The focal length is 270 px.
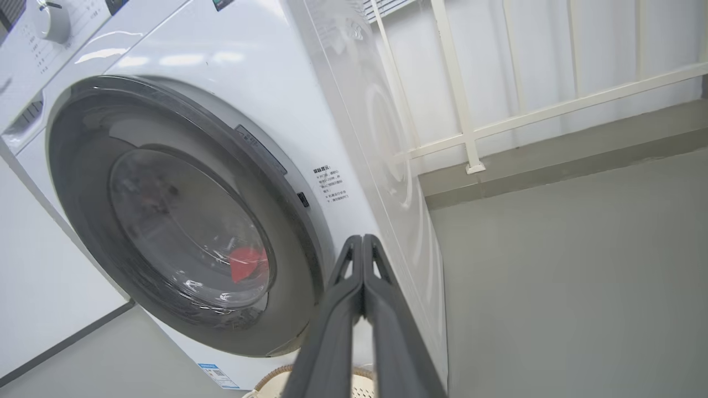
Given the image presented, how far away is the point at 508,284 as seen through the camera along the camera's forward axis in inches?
27.38

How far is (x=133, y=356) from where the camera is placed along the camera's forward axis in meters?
1.093

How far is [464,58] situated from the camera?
3.397 feet

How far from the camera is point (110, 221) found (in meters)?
0.449

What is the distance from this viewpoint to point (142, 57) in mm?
295

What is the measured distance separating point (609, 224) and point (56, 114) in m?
1.153

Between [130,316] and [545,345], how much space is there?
187.3 centimetres

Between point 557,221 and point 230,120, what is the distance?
36.71 inches

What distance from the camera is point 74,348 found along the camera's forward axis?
1.391m

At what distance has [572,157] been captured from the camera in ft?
3.165

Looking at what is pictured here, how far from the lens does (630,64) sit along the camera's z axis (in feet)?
2.920

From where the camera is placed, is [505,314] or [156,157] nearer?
[156,157]

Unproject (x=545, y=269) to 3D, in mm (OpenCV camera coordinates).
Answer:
(494, 117, 691)

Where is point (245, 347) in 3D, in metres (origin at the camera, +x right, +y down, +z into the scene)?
(-0.196, 0.225, 0.490)

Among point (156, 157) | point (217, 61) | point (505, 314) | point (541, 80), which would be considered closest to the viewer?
point (217, 61)

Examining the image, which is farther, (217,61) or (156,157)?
(156,157)

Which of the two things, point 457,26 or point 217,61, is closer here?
point 217,61

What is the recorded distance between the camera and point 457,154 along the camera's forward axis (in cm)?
125.4

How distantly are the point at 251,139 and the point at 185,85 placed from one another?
10.1 centimetres

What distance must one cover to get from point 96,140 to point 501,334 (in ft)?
2.592

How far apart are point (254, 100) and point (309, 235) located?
16.0 cm

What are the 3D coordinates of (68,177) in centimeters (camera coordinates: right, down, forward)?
(-40.9, -6.8, 37.4)

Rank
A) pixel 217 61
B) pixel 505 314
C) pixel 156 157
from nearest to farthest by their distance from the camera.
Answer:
pixel 217 61 < pixel 156 157 < pixel 505 314
